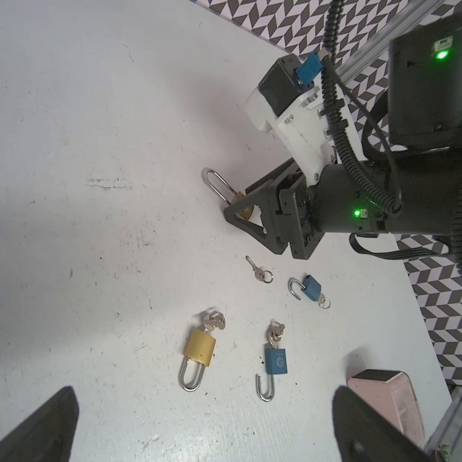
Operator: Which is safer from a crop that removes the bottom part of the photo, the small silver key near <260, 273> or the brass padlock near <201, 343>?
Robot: the small silver key
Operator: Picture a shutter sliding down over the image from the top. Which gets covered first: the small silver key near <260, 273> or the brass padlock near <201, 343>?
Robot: the small silver key
